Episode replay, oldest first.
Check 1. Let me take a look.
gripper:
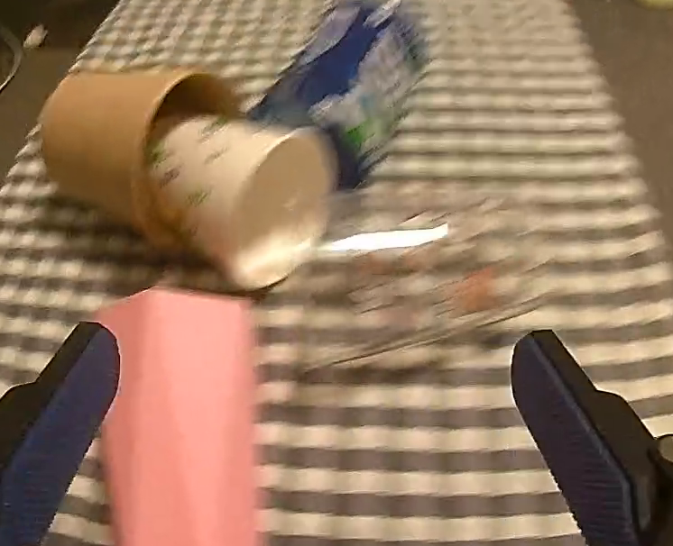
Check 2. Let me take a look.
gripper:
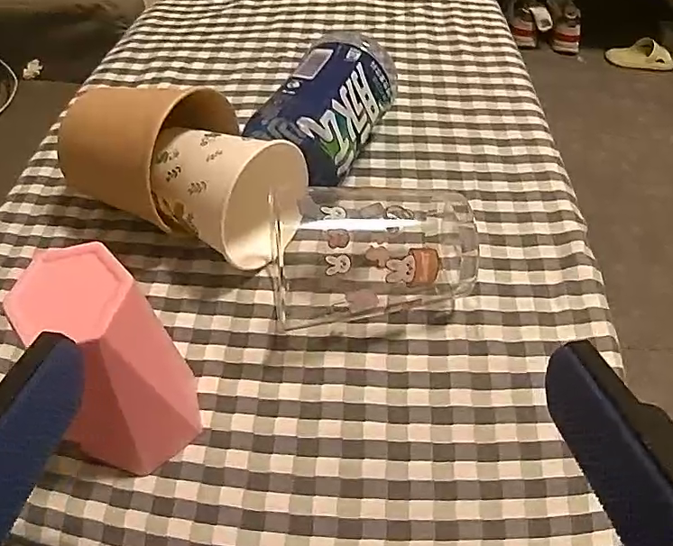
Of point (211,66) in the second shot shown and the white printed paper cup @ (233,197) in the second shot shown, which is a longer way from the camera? Point (211,66) in the second shot shown.
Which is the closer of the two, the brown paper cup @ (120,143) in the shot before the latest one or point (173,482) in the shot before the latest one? Point (173,482) in the shot before the latest one.
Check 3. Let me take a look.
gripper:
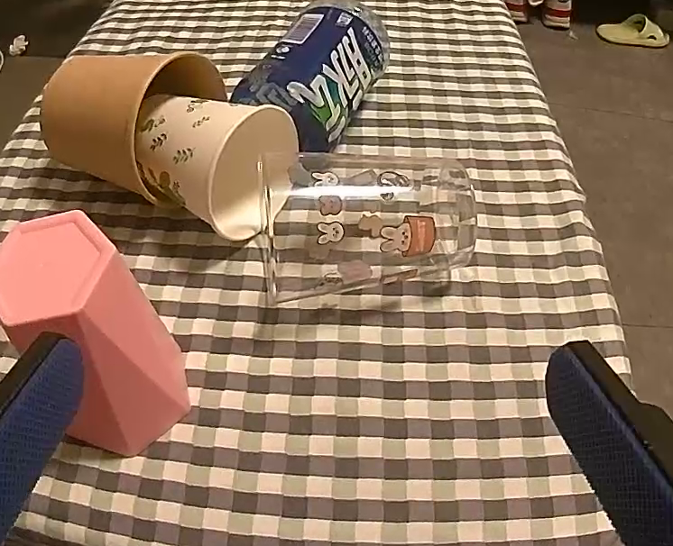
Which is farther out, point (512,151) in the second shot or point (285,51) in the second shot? Point (285,51) in the second shot.
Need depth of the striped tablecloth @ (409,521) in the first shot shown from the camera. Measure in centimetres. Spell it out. Twenty centimetres.
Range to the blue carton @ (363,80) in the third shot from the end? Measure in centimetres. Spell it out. Twenty-six centimetres.
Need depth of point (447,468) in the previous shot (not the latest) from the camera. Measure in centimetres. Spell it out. Twenty-four centimetres.
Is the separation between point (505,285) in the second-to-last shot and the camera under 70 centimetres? Yes.
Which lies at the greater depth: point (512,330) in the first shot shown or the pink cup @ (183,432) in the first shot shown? Point (512,330) in the first shot shown.
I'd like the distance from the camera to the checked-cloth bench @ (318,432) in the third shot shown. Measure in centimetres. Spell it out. Twenty-four centimetres.
